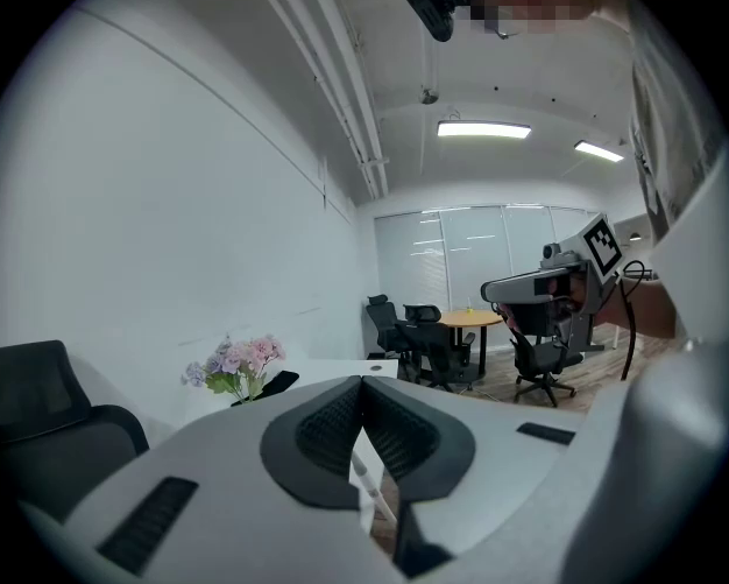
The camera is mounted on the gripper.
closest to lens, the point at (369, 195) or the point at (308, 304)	point at (308, 304)
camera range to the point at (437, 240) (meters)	2.40
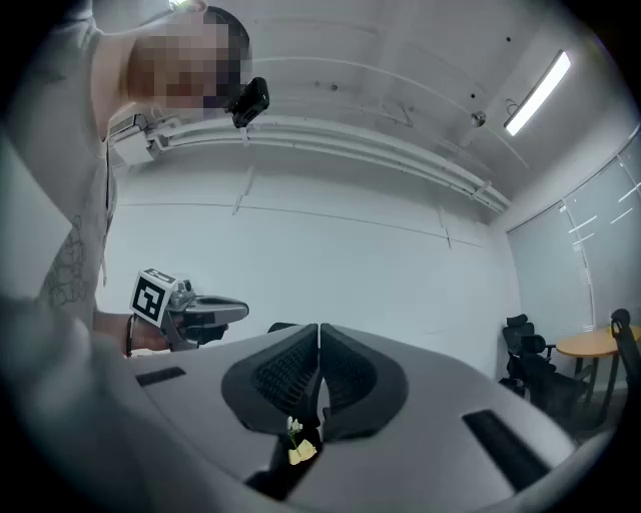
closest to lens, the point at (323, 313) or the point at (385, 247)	point at (323, 313)
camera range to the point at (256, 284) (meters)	1.06
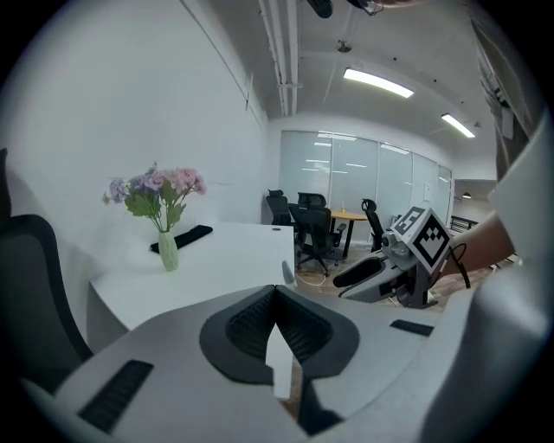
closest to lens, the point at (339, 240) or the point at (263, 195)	point at (339, 240)
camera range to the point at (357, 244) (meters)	2.48
